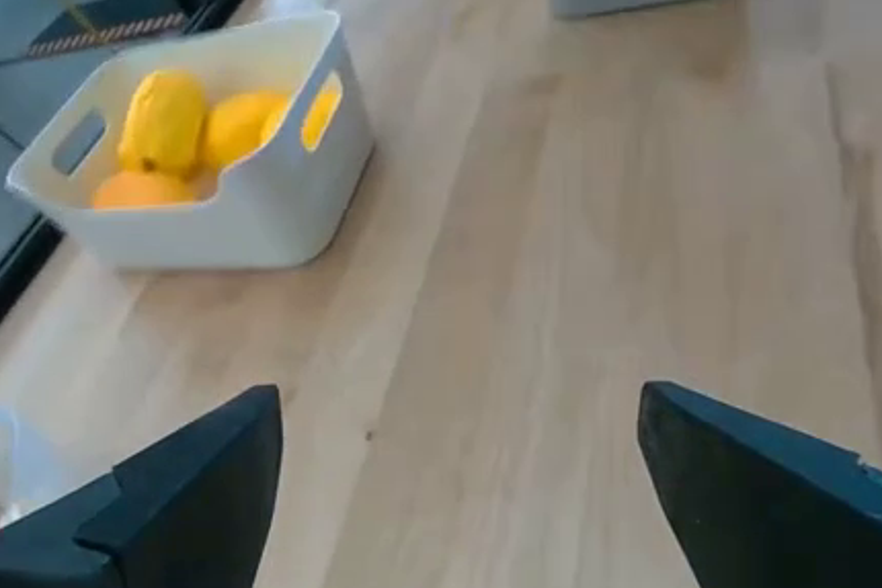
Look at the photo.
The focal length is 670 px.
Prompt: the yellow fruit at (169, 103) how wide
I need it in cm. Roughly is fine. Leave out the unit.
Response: 4

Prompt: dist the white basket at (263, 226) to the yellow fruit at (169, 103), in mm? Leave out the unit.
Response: 119

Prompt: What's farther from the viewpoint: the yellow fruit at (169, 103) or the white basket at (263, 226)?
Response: yellow fruit

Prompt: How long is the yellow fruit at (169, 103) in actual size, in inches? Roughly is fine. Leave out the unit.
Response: 3

